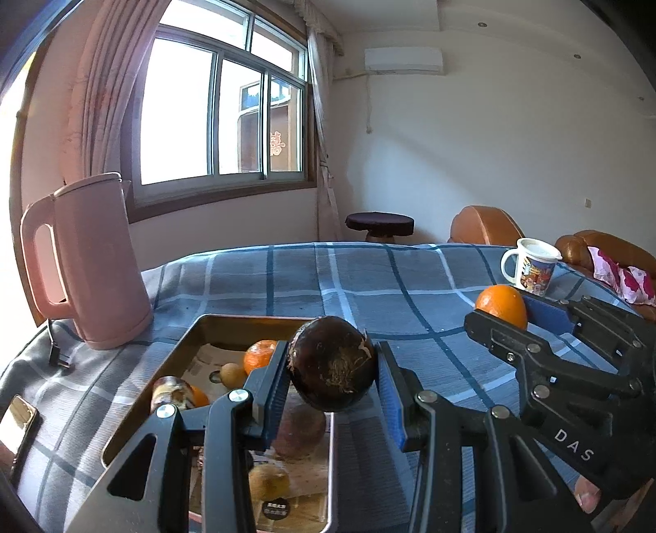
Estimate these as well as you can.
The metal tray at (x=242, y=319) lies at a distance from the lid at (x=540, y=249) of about 53.3 centimetres.
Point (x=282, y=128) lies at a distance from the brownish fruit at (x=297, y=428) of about 234.9 centimetres.
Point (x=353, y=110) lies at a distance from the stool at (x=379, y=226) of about 135.5 centimetres.
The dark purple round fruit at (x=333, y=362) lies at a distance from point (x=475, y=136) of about 267.6 centimetres.
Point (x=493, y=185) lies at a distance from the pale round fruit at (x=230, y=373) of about 266.0 centimetres.
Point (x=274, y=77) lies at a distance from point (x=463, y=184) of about 199.1 centimetres.
